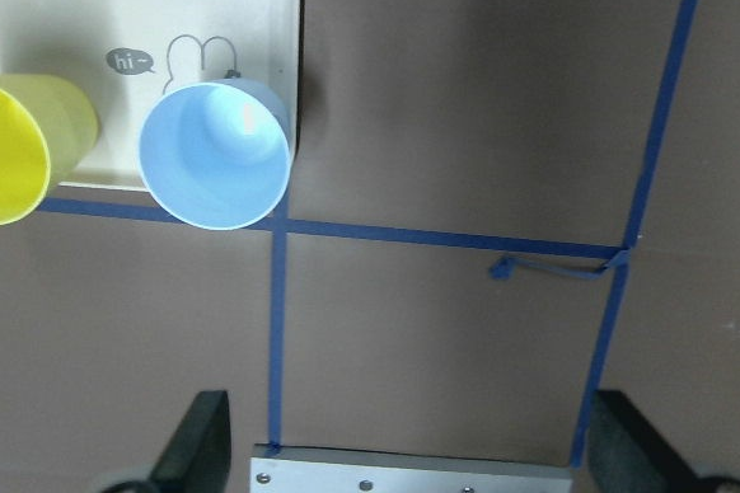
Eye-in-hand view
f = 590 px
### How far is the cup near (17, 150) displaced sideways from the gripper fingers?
22.3cm left

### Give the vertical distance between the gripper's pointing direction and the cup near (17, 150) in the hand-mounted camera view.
5.9cm up

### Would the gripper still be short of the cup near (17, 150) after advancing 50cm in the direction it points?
No

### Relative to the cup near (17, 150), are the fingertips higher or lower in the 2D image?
Lower

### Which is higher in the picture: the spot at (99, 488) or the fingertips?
The fingertips

